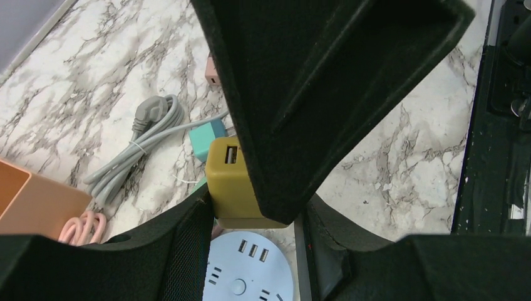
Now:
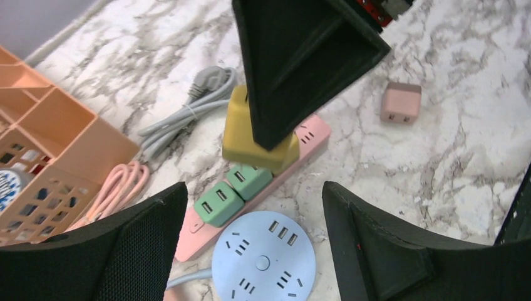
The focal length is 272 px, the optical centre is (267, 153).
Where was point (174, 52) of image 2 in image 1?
[112, 89]
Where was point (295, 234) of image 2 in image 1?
[265, 249]
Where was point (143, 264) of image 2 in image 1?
on the gripper
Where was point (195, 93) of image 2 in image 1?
[139, 128]
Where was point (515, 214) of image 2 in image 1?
[467, 179]
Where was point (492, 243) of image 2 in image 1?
[451, 212]
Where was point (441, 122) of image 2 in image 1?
hidden
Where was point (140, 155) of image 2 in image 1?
[93, 203]
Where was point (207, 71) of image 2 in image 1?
[147, 103]
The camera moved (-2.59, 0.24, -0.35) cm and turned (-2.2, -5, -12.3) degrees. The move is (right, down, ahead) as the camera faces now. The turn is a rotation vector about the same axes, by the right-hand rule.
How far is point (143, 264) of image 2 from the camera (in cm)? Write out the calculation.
In image 1: it moves with the camera, so can't triangulate
Depth by eye ~ 9.6 cm
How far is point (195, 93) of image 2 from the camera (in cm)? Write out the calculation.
In image 1: (139, 128)
Lens distortion: small
Without the rotation = (139, 128) rotated by (2.2, 5, 12.3) degrees = (175, 95)
Disparity in x = 175 - 195 = -20 px
Pixels from centre = 175 - 267 = -92 px
Depth = (focal length * move right - pixels from centre * move ahead) / disparity = (272 * (-2.59) - (-92) * (-0.35)) / (-20) = (-704.48 - 32.2) / (-20) = -736.68 / (-20) = 36.8 cm
